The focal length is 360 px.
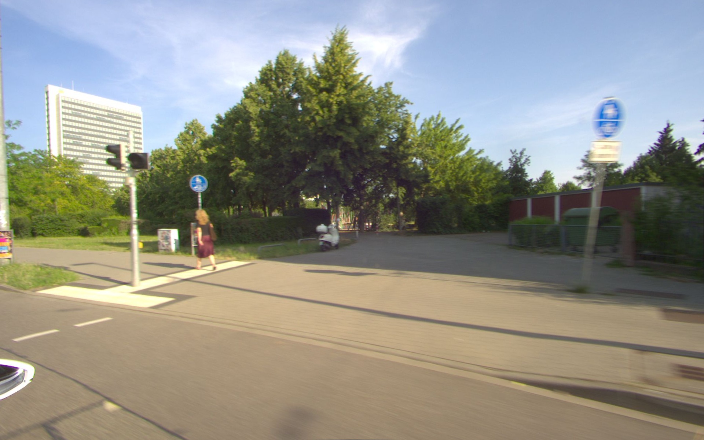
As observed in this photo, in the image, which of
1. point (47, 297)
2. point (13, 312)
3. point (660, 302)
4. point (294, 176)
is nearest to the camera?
point (660, 302)

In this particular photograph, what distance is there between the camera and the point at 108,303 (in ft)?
22.6

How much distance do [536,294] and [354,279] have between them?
3575 mm

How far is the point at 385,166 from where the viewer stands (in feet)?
84.2

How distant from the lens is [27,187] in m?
25.4

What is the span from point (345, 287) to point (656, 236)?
285 inches

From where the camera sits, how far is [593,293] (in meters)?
6.03

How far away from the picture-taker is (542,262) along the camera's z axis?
10282 mm

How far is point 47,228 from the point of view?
3377 centimetres

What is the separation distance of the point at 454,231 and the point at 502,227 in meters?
3.87

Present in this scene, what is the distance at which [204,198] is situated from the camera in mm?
36121

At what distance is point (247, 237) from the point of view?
2007 centimetres

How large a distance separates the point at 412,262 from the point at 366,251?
14.6 ft

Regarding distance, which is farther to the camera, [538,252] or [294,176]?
[294,176]

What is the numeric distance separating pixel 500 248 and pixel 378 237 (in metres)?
9.94

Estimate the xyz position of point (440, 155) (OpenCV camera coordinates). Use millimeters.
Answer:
(7801, -6069, 31818)

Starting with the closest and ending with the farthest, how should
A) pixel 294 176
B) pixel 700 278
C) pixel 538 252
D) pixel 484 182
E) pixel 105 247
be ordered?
pixel 700 278
pixel 538 252
pixel 105 247
pixel 294 176
pixel 484 182

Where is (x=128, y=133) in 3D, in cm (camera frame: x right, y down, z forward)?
(-509, -203, 820)

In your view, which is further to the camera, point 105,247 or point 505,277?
point 105,247

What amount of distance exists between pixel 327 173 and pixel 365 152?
8.45ft

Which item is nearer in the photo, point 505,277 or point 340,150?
point 505,277

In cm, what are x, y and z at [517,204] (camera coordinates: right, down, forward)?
(1153, -151, 2508)

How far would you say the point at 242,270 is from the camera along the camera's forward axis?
9.77 metres
